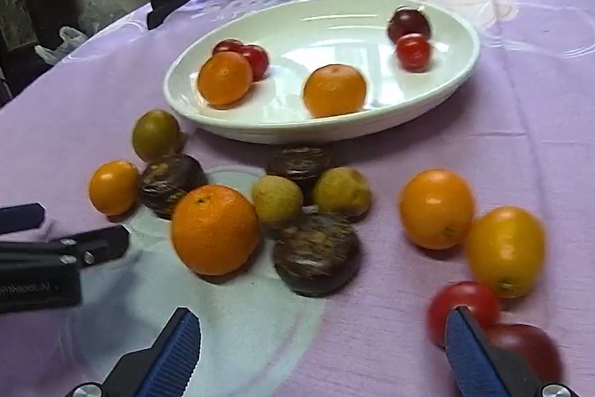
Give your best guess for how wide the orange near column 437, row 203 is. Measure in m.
0.034 meters.
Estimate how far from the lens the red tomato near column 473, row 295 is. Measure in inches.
5.7 inches.
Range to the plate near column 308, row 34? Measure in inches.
15.1 inches.
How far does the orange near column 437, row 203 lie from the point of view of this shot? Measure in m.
0.174 meters.
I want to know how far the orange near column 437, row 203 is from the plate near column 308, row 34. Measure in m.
0.280 meters.
